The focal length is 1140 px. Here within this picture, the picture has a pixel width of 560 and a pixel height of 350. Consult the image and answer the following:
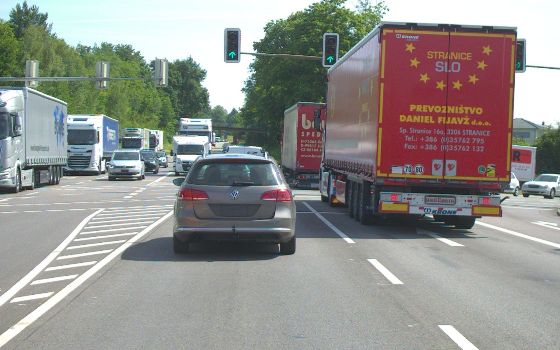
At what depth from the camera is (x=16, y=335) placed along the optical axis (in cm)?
929

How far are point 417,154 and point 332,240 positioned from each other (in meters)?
2.68

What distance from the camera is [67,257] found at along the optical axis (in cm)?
1613

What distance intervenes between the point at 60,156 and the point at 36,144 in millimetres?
6581

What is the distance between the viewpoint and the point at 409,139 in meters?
21.1

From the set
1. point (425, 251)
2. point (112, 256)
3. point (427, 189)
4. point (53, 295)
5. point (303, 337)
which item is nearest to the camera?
point (303, 337)

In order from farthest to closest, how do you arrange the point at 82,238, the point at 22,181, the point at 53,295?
the point at 22,181 → the point at 82,238 → the point at 53,295

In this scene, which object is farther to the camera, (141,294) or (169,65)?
(169,65)

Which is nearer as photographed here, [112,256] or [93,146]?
[112,256]

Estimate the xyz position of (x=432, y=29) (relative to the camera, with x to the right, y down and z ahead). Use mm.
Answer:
(2803, -2660, 20968)

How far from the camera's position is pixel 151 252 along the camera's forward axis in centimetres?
1683

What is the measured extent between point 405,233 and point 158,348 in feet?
44.5

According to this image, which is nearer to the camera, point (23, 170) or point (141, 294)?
point (141, 294)

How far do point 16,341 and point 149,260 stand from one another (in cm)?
662

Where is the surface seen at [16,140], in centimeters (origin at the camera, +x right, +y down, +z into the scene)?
(-956, -125, 4124)

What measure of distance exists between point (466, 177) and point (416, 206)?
42.8 inches

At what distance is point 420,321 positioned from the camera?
33.8 ft

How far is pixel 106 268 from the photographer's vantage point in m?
14.6

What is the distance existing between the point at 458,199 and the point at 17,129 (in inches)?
946

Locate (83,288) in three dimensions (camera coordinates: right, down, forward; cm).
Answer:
(-215, 123, 1247)

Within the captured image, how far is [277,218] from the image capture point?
50.4 ft

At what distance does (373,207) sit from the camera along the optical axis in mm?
24295

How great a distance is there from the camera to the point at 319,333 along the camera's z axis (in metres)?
9.61
